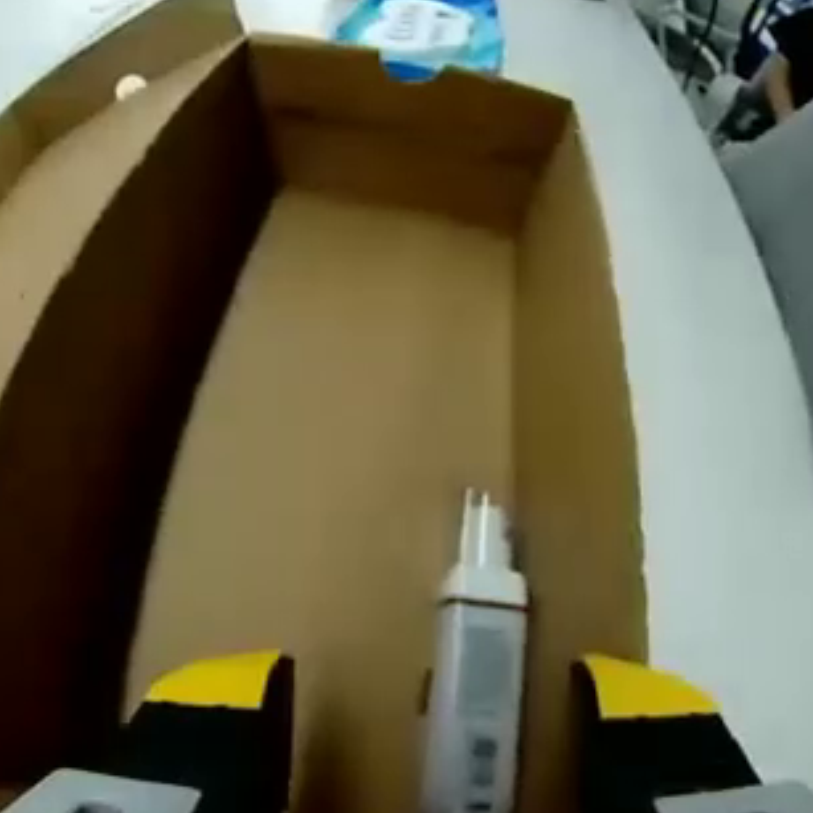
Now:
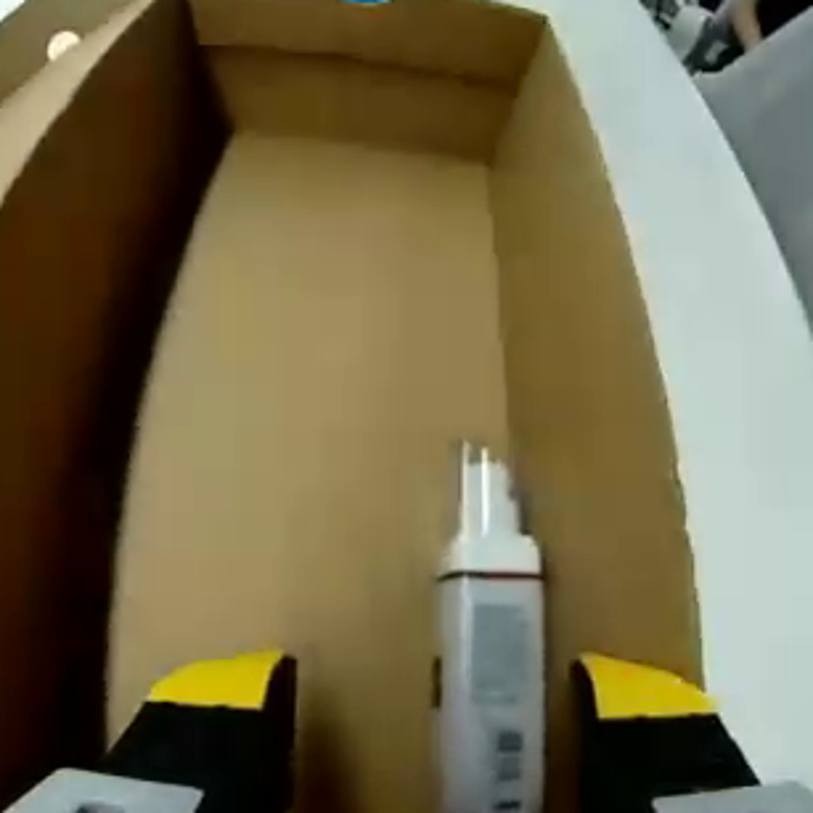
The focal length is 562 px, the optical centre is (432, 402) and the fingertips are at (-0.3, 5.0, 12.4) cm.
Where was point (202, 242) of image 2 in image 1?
[248, 288]
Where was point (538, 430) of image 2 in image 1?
[534, 480]
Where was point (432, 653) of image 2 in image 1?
[425, 667]
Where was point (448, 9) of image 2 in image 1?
[484, 90]
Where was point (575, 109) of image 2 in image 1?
[590, 197]
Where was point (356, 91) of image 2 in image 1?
[396, 158]
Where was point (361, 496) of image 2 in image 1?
[374, 526]
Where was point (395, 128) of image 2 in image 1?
[430, 195]
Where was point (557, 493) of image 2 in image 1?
[546, 537]
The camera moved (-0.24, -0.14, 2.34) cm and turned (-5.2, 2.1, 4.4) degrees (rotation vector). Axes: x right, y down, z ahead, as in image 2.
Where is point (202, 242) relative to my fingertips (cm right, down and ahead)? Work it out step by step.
Match in image 1: (248, 288)
Lens distortion: too large to triangulate
Depth by eye ~ 20.5 cm
Right of the camera ~ -9.2 cm
Down from the camera ~ -6.4 cm
From the fingertips = (right, down, depth) - fingertips = (-9.2, -6.4, 20.5) - (-0.3, 5.0, 12.4) = (-8.9, -11.4, 8.1) cm
Between the fingers? no
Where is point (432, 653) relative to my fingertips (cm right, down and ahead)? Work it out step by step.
Match in image 1: (425, 667)
Lens distortion: too large to triangulate
Depth by eye ~ 15.9 cm
Right of the camera ~ 0.0 cm
Down from the camera ~ 7.6 cm
From the fingertips = (right, down, depth) - fingertips = (0.0, 7.6, 15.9) - (-0.3, 5.0, 12.4) = (0.3, 2.6, 3.5) cm
Between the fingers? no
